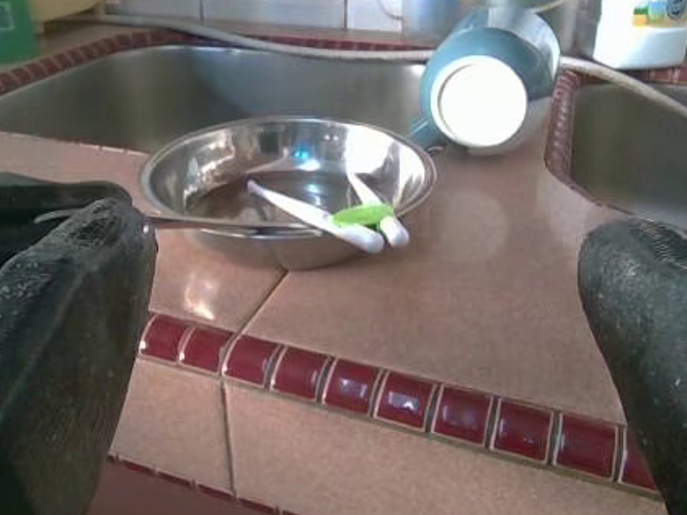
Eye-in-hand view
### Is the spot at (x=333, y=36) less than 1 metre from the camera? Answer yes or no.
Yes

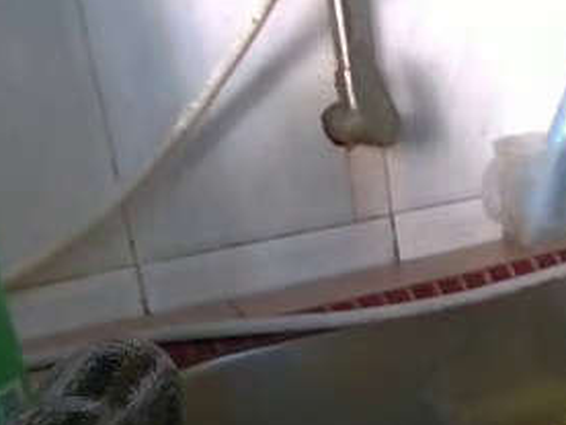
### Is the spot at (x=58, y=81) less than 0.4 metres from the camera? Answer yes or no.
No

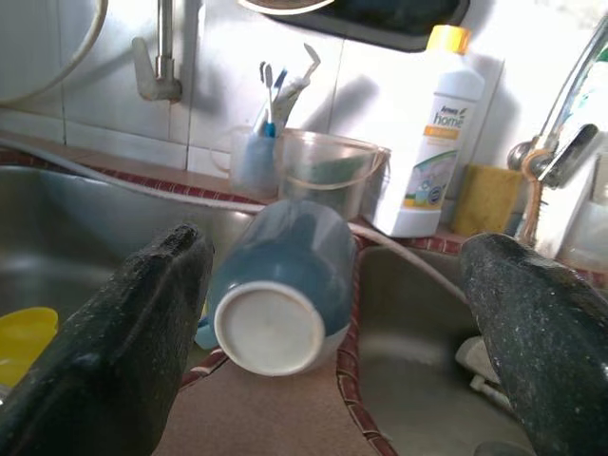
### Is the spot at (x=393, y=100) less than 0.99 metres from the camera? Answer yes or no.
Yes

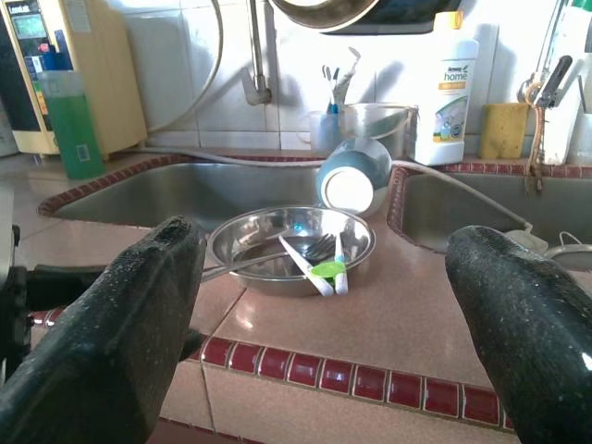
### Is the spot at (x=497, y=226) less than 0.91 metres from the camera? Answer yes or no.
Yes

